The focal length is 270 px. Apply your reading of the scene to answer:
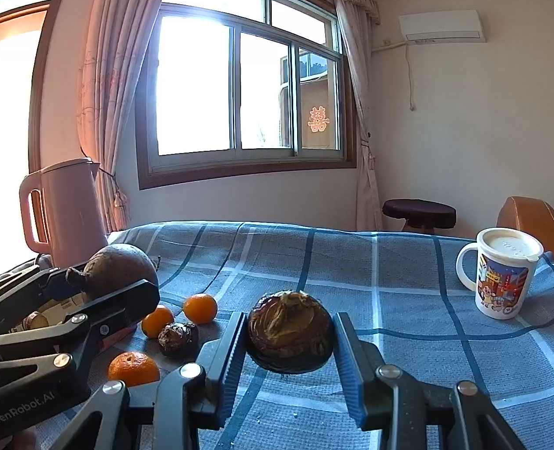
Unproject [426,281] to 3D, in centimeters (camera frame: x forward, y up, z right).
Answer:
(33.9, -7.8, 21.5)

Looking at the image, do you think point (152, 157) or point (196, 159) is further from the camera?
point (196, 159)

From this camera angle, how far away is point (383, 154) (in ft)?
7.85

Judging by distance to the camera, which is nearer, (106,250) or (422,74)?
(106,250)

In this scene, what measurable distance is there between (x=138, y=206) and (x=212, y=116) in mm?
691

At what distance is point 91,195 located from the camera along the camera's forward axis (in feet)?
1.45

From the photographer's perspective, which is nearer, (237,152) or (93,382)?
(93,382)

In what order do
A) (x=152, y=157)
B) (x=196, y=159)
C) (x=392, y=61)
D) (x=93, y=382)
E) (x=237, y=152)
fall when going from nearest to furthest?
(x=93, y=382)
(x=152, y=157)
(x=196, y=159)
(x=237, y=152)
(x=392, y=61)

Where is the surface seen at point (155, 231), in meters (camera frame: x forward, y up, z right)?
(0.523, -0.009, -0.255)

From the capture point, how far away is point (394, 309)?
0.975 feet

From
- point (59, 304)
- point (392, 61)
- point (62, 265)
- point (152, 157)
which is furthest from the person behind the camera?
point (392, 61)

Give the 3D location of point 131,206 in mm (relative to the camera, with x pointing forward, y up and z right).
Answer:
(1138, 100, -687)

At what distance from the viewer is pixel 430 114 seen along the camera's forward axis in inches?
77.69

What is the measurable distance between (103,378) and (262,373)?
16.0 centimetres

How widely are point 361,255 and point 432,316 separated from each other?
0.15 m

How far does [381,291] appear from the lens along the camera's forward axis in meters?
0.34

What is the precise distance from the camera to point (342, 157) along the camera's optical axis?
7.517 ft

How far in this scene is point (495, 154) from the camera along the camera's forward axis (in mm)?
1610

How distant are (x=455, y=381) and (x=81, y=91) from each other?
4.605 ft

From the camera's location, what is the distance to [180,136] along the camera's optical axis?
53.42 inches

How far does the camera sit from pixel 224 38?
1.39 m

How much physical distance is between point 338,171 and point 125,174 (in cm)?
165.5

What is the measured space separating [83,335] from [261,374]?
170 millimetres
